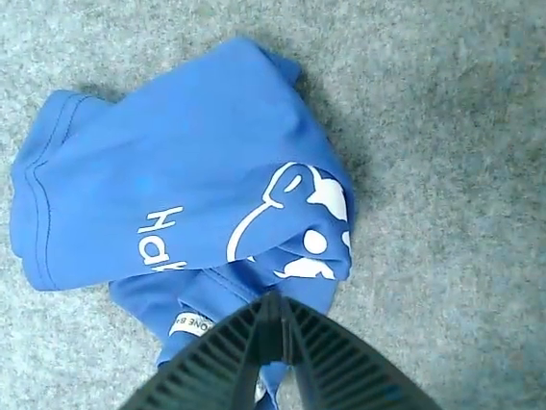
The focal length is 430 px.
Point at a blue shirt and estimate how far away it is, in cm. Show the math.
Pixel: (184, 184)
Endpoints: (20, 258), (335, 154)
Size in the image = √((335 − 20)² + (258 − 154)²) = 332 px
True size ≈ 17.1 cm
Distance = focal length × true size ÷ size in the image = 430 × 17.1 ÷ 332 = 22.1 cm
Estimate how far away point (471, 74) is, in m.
0.23
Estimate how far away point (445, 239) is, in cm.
24.0
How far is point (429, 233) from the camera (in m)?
0.24
